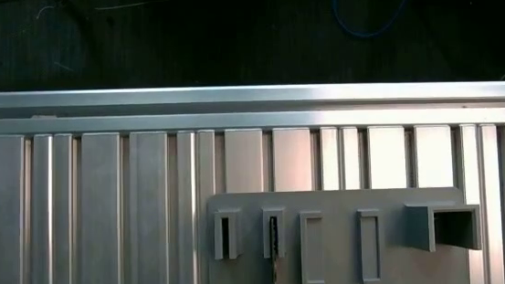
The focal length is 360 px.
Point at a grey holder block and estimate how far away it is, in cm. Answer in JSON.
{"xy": [451, 225], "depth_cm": 28.5}
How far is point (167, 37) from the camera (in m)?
1.105
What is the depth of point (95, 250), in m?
0.294
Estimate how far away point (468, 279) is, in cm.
29.6
